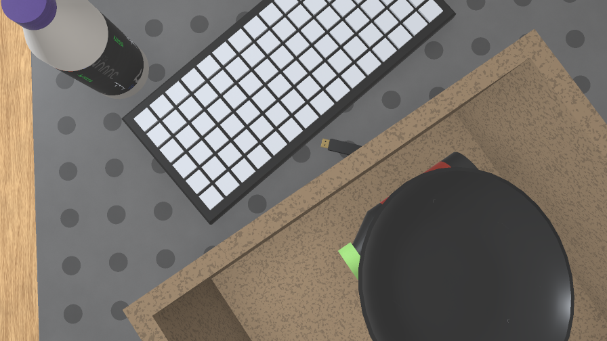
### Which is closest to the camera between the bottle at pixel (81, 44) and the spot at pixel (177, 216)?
the bottle at pixel (81, 44)

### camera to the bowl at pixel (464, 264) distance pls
~40.2cm

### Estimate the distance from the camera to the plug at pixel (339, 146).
~46.8cm

